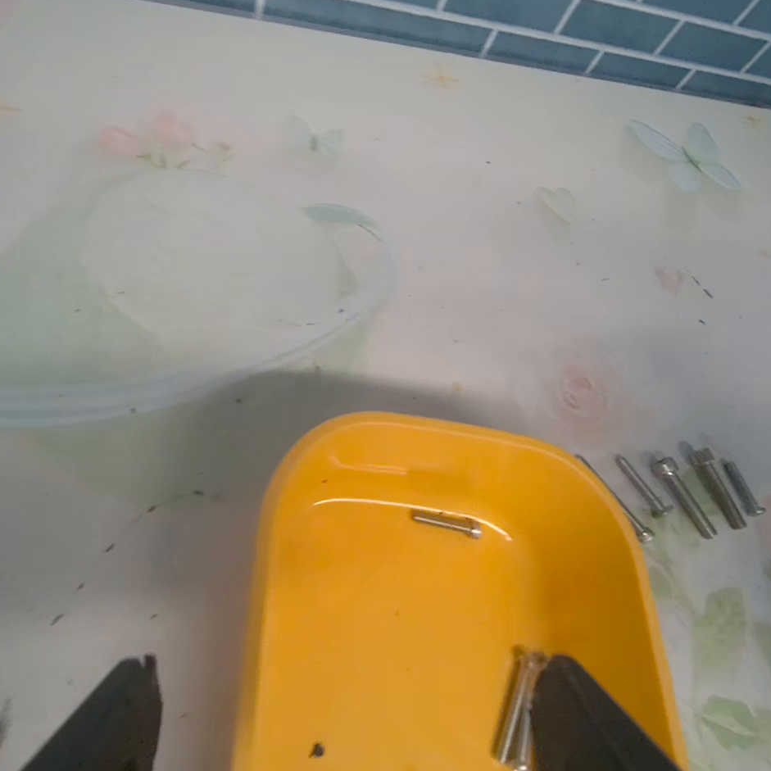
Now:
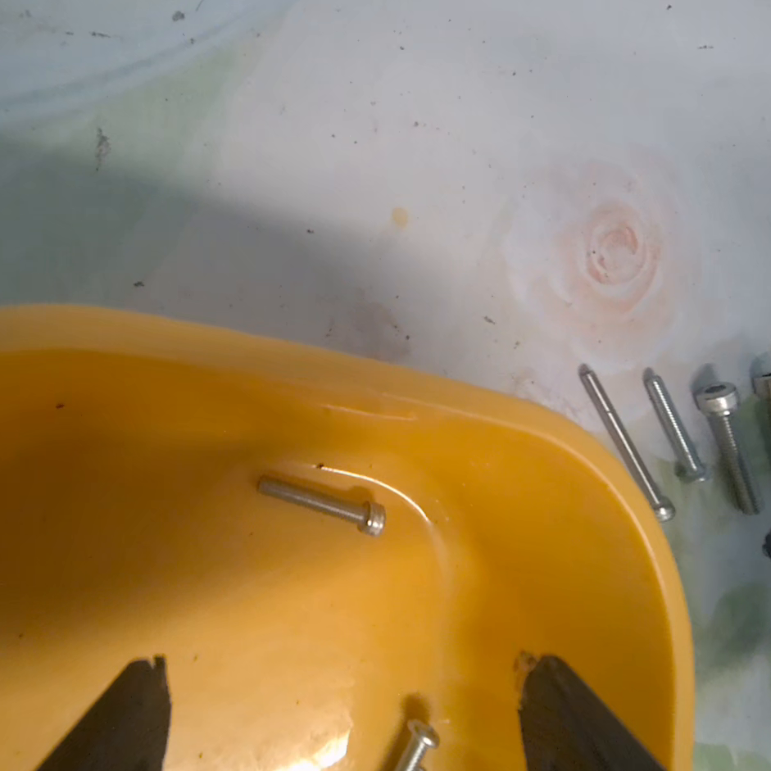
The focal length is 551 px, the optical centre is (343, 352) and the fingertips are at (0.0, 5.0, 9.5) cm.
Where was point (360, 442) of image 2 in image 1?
[461, 488]
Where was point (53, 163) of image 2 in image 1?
[300, 379]
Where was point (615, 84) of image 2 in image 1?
[557, 307]
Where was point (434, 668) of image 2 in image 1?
[525, 628]
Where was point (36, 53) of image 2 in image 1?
[287, 335]
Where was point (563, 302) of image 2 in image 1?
[555, 421]
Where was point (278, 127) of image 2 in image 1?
[392, 352]
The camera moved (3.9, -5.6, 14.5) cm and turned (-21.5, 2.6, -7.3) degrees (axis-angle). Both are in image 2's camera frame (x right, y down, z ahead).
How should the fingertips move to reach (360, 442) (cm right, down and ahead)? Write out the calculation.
In image 1: (461, 488)
Lens distortion: small, but non-square pixels can throw off triangulation
Depth ~ 14.7 cm
Right of the camera = (x - centre x) * depth / focal length = (360 - 343) * 14.7 / 551 = 0.5 cm
Down from the camera = (y - centre y) * depth / focal length = (442 - 352) * 14.7 / 551 = 2.4 cm
From the fingertips = (right, down, depth) - fingertips = (0.5, 2.4, 14.7) - (0.0, 5.0, 9.5) = (0.5, -2.6, 5.2) cm
Between the fingers? no
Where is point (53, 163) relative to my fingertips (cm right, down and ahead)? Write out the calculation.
In image 1: (300, 379)
Lens distortion: small
Without the rotation = (300, 379) rotated by (21.5, -2.6, 7.3) degrees = (282, 158)
Shift in x = 282 - 53 = 229 px
Pixels from centre = 282 - 343 = -61 px
Depth = (focal length * move right - pixels from centre * move ahead) / shift = (551 * 3.9 - (-61) * 14.5) / 229 = (2148.9 - (-884.5)) / 229 = 3033.4 / 229 = 13.2 cm
Right of the camera ~ -6.9 cm
Down from the camera ~ -4.3 cm
From the fingertips = (right, down, depth) - fingertips = (-6.9, -4.3, 13.2) - (0.0, 5.0, 9.5) = (-6.9, -9.3, 3.7) cm
Between the fingers? no
